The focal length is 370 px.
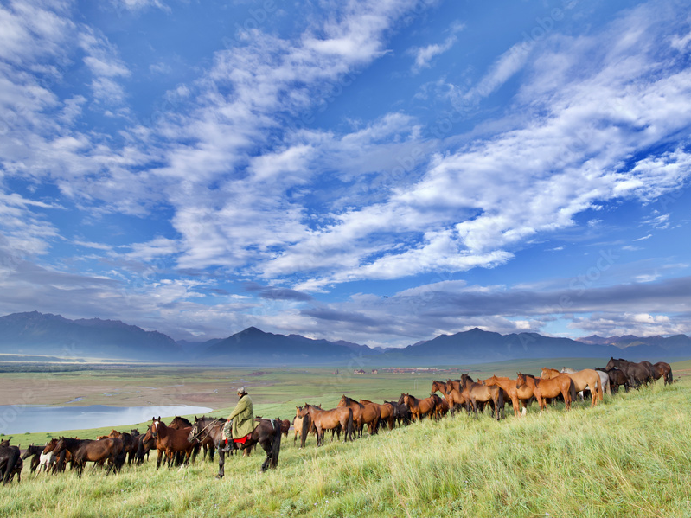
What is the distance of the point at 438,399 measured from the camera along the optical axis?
22999 millimetres

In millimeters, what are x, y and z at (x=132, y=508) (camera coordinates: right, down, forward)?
(-4865, 5790, 8608)

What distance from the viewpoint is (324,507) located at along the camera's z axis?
6699 mm

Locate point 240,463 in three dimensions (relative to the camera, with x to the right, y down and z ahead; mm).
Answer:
(-4043, 8081, 14451)

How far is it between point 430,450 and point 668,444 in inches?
206

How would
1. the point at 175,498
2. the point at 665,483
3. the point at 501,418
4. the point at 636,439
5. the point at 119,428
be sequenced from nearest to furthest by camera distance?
the point at 665,483
the point at 636,439
the point at 175,498
the point at 501,418
the point at 119,428

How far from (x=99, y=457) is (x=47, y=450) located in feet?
13.1

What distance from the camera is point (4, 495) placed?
1152 cm

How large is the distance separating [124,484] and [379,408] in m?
12.4

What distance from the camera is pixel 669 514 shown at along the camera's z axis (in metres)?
4.35

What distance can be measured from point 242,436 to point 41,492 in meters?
5.85

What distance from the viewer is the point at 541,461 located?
706 centimetres

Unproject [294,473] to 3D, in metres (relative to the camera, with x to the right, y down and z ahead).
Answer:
(-1.40, 6.09, 10.34)

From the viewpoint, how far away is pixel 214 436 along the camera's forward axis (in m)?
14.9

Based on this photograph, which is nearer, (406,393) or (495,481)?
(495,481)

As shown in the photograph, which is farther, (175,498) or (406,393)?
(406,393)

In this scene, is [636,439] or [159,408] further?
[159,408]

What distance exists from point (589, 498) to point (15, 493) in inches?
610

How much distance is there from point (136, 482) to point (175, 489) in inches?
161

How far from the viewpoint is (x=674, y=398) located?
46.9ft

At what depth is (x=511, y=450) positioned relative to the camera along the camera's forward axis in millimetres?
8170

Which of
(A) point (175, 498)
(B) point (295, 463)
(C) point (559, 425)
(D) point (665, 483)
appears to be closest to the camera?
(D) point (665, 483)

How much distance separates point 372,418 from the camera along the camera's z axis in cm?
2007
